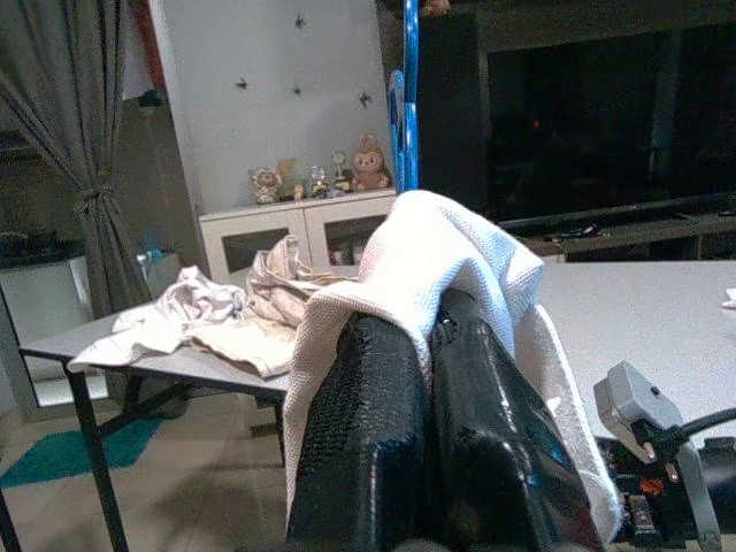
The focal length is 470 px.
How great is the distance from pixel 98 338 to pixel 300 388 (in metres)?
0.959

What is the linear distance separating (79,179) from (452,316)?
1.875m

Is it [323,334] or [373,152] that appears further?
[373,152]

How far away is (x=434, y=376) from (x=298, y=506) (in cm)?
2.6

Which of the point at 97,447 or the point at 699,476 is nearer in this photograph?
the point at 699,476

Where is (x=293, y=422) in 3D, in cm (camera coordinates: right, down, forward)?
(-1.6, 2.9, 9.3)

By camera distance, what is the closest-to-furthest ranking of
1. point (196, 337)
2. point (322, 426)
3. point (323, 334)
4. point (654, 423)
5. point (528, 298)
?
point (322, 426)
point (323, 334)
point (528, 298)
point (654, 423)
point (196, 337)

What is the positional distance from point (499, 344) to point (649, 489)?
28.1cm

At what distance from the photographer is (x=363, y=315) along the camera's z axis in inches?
3.00

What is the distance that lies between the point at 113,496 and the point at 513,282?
1141 mm

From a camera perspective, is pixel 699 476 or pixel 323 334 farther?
pixel 699 476

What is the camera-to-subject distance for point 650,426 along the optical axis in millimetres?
265

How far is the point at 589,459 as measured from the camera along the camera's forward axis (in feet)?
0.379

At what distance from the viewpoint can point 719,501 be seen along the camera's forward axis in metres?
0.268

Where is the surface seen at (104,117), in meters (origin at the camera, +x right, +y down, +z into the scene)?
(-0.920, -0.552, 1.585)

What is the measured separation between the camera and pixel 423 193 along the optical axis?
0.109 meters

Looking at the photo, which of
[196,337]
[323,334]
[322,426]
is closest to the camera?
[322,426]

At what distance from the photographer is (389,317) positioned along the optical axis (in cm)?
7.2

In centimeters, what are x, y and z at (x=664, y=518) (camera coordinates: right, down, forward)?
(17.4, 14.2, 27.4)

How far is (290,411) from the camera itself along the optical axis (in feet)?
0.313

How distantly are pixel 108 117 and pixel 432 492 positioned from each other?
6.153ft

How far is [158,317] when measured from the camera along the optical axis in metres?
0.864

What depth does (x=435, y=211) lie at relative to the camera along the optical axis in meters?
0.105
